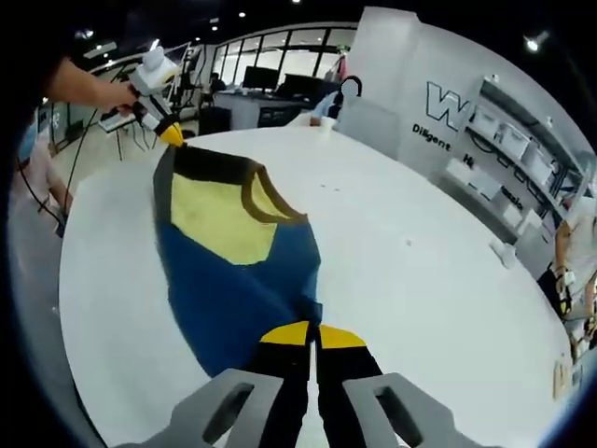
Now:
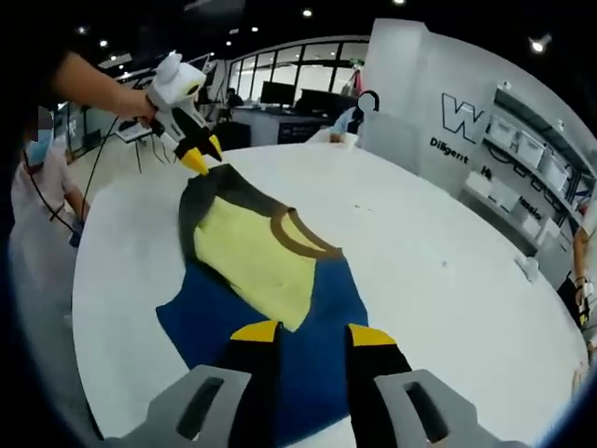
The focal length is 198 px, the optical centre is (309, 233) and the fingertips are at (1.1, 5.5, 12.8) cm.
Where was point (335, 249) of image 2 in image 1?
[300, 215]
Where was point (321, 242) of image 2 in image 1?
[286, 207]
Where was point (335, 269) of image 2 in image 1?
[297, 233]
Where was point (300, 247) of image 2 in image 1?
[265, 215]
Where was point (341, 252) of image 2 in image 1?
[306, 218]
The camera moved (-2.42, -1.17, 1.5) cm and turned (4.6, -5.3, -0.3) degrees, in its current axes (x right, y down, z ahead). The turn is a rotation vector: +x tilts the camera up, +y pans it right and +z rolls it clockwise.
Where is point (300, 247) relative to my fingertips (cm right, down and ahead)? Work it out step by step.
In image 1: (265, 215)
Lens distortion: too large to triangulate
Depth by eye ≈ 28.8 cm
Right of the camera = (x − centre x) × depth / focal length = (300 − 309) × 28.8 / 198 = -1.3 cm
Down from the camera = (y − centre y) × depth / focal length = (247 − 233) × 28.8 / 198 = 2.0 cm
From the fingertips = (right, down, depth) − fingertips = (-1.3, 2.0, 28.8) − (1.1, 5.5, 12.8) = (-2.4, -3.5, 16.0) cm
Is that point where the fingertips would close? no
